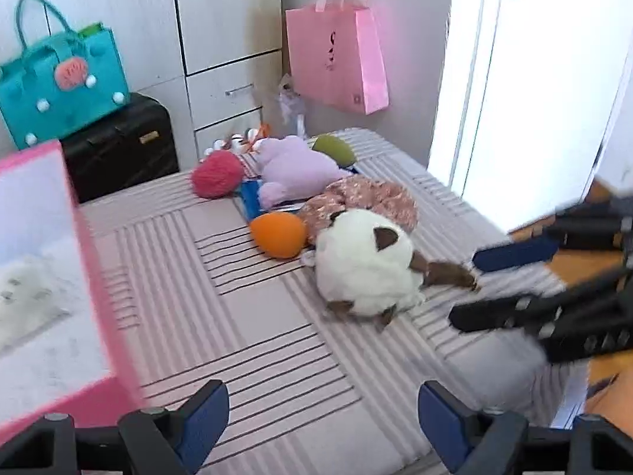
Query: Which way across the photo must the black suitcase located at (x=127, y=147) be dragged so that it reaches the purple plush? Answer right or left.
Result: right
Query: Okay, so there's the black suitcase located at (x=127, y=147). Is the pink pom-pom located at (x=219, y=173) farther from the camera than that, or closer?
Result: closer
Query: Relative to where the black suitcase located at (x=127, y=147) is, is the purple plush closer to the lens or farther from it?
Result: closer
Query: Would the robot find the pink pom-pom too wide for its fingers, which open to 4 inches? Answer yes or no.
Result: no
